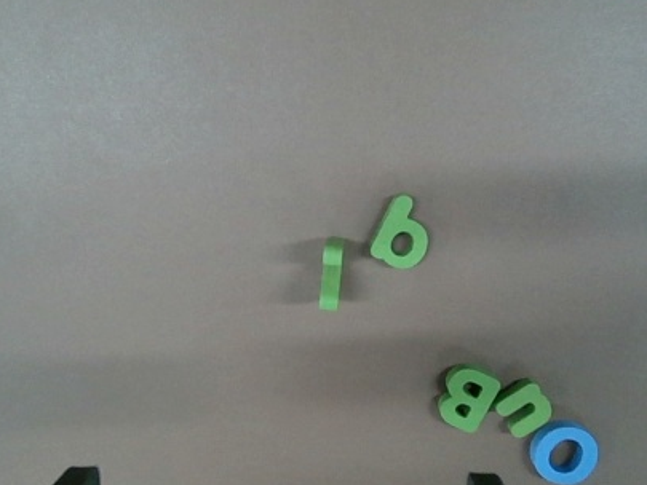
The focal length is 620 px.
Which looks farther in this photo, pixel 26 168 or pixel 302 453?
pixel 302 453

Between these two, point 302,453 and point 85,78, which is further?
point 302,453

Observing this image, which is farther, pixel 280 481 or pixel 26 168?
pixel 280 481

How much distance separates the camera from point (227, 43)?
0.285m

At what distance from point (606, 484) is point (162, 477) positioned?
0.235 metres

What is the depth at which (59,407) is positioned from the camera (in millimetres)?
312

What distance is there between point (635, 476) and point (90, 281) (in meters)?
0.298

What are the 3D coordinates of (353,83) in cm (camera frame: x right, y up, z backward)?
(1.4, 7.3, -28.8)

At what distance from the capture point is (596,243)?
300mm

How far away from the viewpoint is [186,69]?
0.287m

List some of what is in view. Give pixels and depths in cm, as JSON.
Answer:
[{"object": "green stroke", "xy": [331, 275], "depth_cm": 28.8}]

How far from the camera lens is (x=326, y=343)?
12.12 inches

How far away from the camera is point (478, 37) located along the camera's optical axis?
0.936ft

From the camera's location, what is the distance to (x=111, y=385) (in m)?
0.311

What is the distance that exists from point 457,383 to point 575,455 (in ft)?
0.255

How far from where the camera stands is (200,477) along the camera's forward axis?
31.9 centimetres

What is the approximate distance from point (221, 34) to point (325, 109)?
0.189 ft

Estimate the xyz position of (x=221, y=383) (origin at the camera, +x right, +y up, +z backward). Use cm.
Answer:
(-5.2, -7.2, -31.1)
